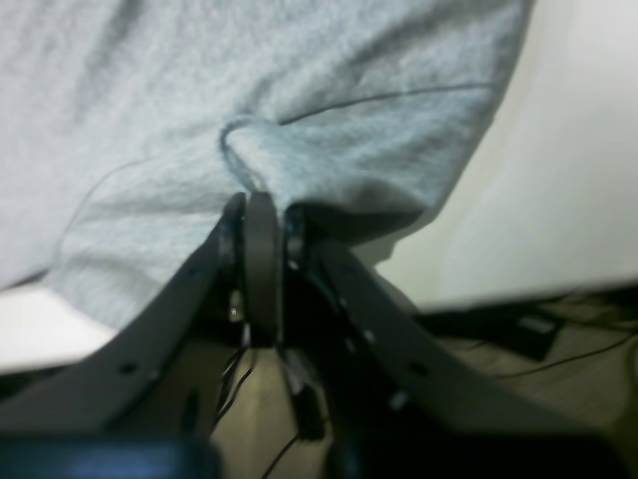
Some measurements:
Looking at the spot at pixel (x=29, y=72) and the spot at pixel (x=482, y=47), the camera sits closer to the spot at pixel (x=482, y=47).
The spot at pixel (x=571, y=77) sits 15 centimeters from the camera.
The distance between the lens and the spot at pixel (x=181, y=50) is 16 centimeters.
